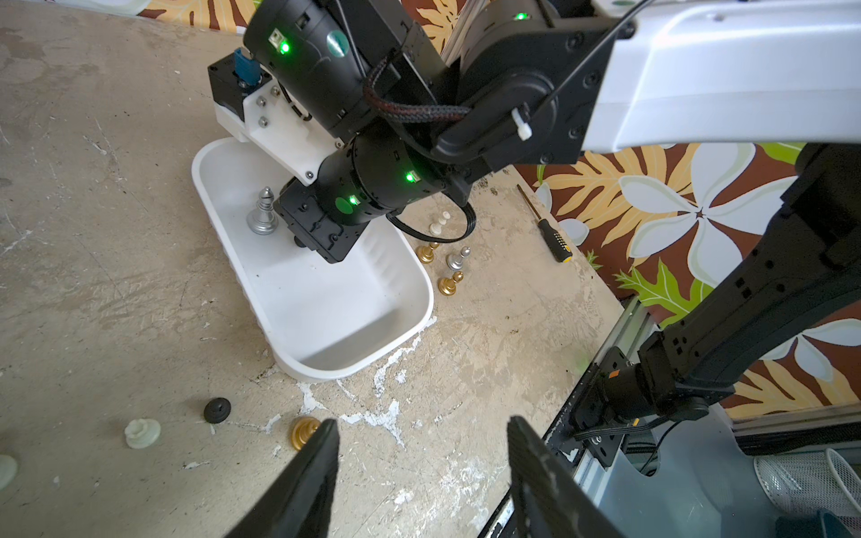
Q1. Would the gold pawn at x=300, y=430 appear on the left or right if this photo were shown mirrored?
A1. Right.

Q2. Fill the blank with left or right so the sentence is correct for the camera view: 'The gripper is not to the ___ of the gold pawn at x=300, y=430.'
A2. Left.

